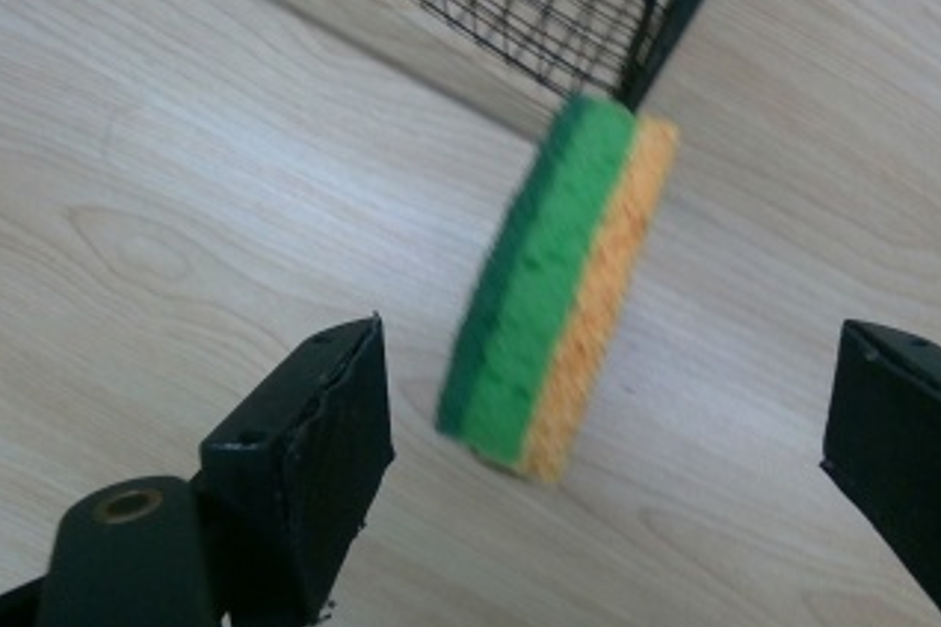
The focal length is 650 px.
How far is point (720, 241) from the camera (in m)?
0.229
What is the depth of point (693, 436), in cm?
21.6
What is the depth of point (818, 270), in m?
0.230
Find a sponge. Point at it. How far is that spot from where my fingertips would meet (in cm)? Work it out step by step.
Where the fingertips would meet: at (603, 353), depth ≈ 11.2 cm
Sponge: at (542, 314), depth ≈ 12.0 cm
Ahead = object depth − fingertip depth = 12.0 − 11.2 = 0.8 cm
Right of the fingertips ≈ -1.1 cm
Down from the fingertips ≈ -0.7 cm
Total distance = √(ahead² + right² + down²) = √(0.8² + (-1.1)² + (-0.7)²) = 1.5 cm
